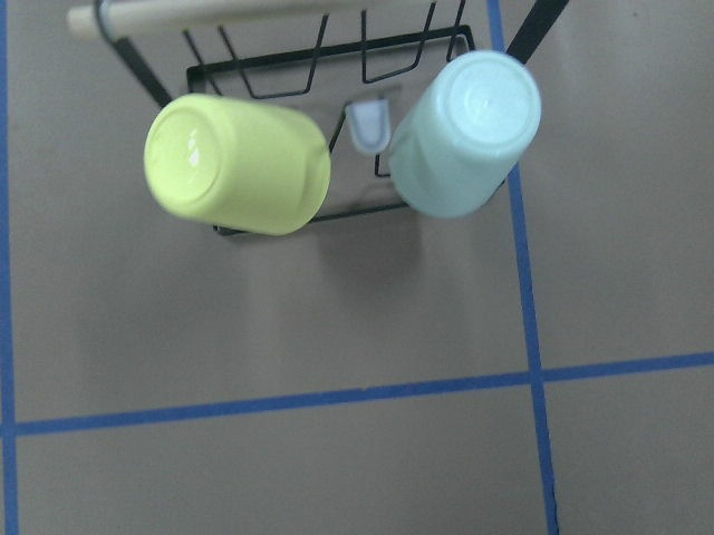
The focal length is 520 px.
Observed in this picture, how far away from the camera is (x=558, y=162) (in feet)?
1.372

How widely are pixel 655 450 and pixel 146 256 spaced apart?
0.424 m

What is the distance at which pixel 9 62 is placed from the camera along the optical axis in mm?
414

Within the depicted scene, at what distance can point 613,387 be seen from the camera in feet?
1.327

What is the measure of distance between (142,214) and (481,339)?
0.283 m

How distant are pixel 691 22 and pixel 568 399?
1.086 feet

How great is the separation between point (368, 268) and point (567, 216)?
0.165 metres

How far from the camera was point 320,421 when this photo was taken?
1.303ft

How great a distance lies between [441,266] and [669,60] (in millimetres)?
259

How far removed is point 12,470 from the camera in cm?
38.9

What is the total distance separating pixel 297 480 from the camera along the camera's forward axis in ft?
1.290

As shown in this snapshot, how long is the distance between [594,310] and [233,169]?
306 mm

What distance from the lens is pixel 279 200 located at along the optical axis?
0.911 ft

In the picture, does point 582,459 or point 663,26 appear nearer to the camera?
point 582,459

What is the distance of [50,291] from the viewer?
400mm

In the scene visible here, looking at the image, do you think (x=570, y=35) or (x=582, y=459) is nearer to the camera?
(x=582, y=459)

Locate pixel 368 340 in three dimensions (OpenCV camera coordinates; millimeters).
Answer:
(9, 55, 403)

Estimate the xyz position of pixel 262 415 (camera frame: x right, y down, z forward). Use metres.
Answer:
(-0.072, 0.111, 0.396)

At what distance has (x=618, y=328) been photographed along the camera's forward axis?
16.07 inches

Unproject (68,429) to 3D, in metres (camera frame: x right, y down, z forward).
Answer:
(-0.219, 0.122, 0.392)
